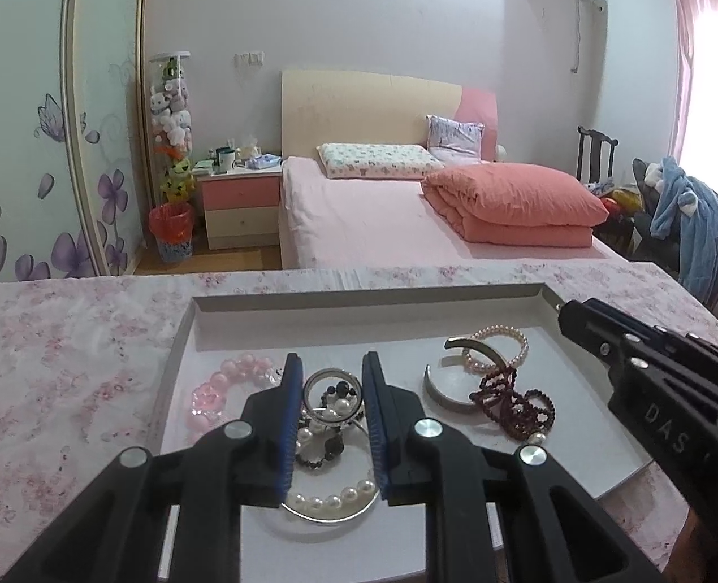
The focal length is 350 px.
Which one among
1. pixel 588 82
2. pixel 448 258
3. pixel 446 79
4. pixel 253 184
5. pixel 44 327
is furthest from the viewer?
pixel 588 82

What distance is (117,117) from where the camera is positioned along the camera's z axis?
131.5 cm

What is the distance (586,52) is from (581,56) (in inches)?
3.94

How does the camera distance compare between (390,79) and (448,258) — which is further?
(390,79)

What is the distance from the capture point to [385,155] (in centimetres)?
182.7

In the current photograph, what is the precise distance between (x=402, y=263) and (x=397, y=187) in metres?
0.748

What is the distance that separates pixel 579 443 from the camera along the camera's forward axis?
0.638 ft

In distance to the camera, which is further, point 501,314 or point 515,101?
point 515,101

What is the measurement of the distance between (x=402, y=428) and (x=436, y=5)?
2.553 metres

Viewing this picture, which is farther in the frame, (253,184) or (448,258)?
(253,184)

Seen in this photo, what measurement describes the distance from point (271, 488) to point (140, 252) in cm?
212.8

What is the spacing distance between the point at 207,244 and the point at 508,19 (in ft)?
8.763

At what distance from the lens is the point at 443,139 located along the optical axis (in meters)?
2.027

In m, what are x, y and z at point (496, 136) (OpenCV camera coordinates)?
(1.006, -1.099, 2.188)

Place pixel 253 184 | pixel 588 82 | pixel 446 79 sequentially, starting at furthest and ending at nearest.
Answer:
pixel 588 82
pixel 446 79
pixel 253 184

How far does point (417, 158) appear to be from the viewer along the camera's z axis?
1.840 meters

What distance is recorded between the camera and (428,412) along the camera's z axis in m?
0.220

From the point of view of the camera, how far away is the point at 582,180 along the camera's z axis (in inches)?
86.64

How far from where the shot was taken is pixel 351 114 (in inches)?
76.35

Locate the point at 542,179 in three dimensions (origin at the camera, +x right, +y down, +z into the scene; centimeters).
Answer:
(74.8, -44.1, 121.1)

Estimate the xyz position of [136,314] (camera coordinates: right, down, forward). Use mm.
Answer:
(-204, 23, 273)

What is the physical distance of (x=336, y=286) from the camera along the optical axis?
0.344 metres

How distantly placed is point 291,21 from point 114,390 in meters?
2.194
